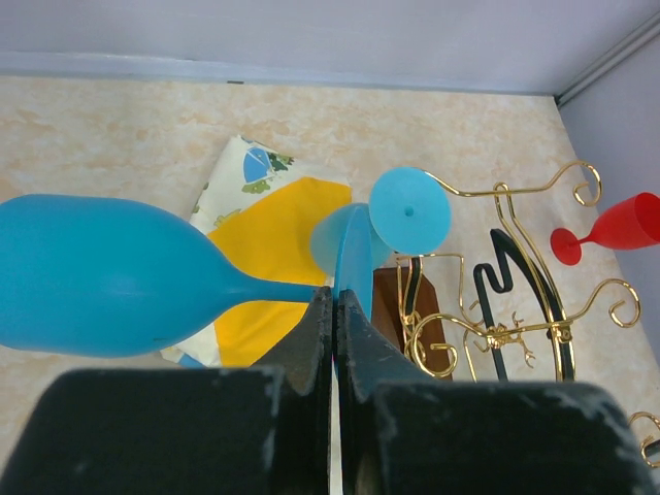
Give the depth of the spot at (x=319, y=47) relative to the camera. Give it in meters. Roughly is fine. 0.63
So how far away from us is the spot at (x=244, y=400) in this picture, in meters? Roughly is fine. 0.03
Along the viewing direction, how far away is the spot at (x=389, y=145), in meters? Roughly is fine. 0.70
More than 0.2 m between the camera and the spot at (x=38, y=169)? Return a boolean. true
